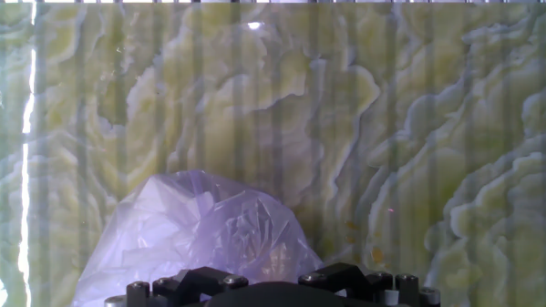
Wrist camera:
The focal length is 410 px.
Operator: I'd like the distance from the camera to the surface at (x=131, y=168). Answer in centimeters. Reply in plain English.
Robot: In this image, the depth of the surface at (x=131, y=168) is roughly 42.7 cm.
Operator: How far is it from the surface at (x=131, y=168) over to the surface at (x=128, y=80)? Answer in centimeters. Reply in plain English.
Robot: The real-world distance between the surface at (x=131, y=168) and the surface at (x=128, y=80) is approximately 9.0 cm.
Operator: camera to the surface at (x=314, y=148) distance pls
Answer in centimeters. Reply in plain English.
Robot: Looking through the camera, the surface at (x=314, y=148) is about 42.8 cm away.
Operator: How far from the surface at (x=447, y=26) is the surface at (x=314, y=148)? Answer in centimeters. Reply in plain English.
Robot: The surface at (x=447, y=26) lies at a distance from the surface at (x=314, y=148) of about 18.8 cm.
Operator: How far away does the surface at (x=447, y=26) sit from the point where this was shot? Answer in centimeters. Reply in plain English.
Robot: The picture puts the surface at (x=447, y=26) at a depth of 42.8 cm.
Operator: Tell me the distance from the viewpoint to the surface at (x=365, y=29). Answer in centimeters. Reply in plain English.
Robot: The picture puts the surface at (x=365, y=29) at a depth of 42.8 cm.
